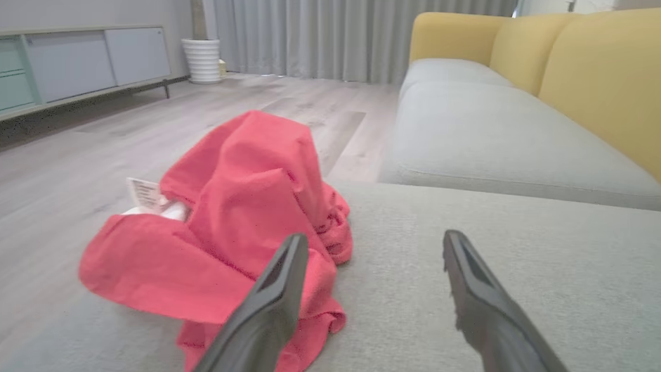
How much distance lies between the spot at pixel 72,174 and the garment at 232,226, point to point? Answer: They're about 1.553 m apart.
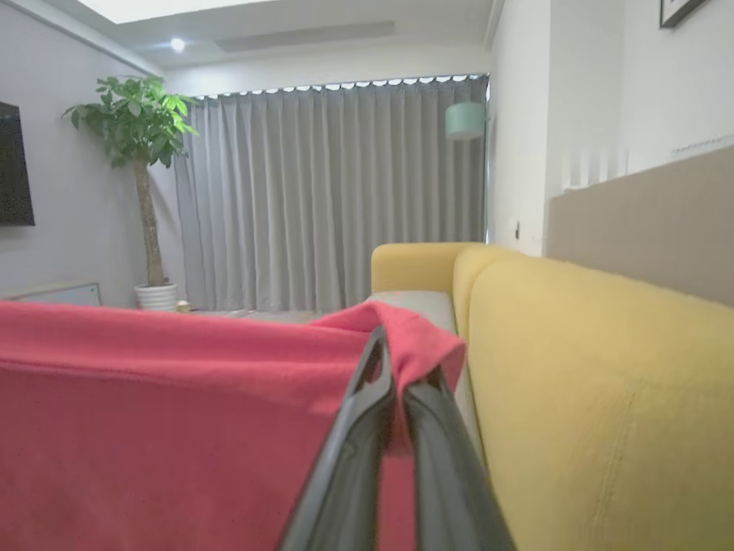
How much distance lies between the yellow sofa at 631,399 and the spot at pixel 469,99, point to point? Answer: They're about 3.622 m apart.
